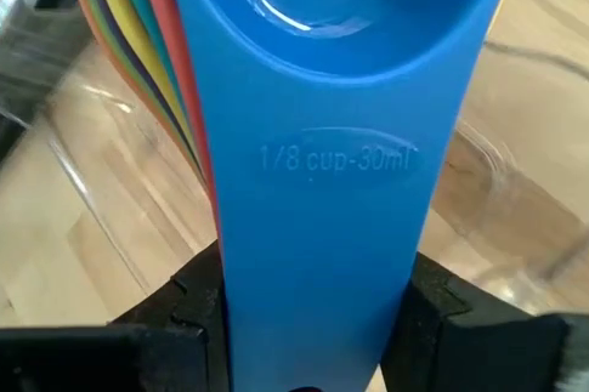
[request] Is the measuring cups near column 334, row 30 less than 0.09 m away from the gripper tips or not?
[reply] yes
